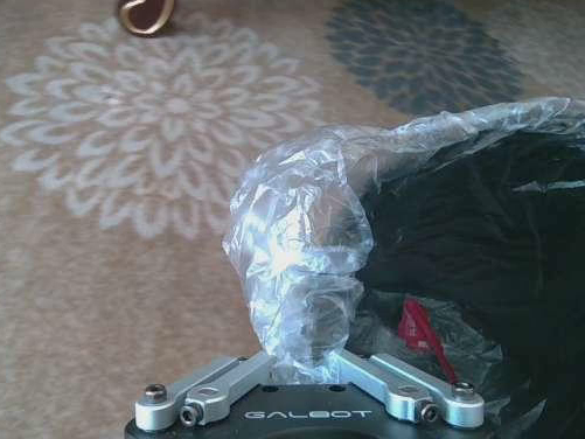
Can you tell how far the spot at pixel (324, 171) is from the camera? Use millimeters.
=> around 164mm
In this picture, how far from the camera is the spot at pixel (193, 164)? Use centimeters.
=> around 59.8cm
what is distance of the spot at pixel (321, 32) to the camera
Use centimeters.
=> around 81.8cm
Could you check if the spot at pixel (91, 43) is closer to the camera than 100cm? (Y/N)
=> Y
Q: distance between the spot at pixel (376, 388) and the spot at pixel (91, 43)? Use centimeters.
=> around 70.7cm
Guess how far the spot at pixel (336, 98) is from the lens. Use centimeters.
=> around 73.0cm
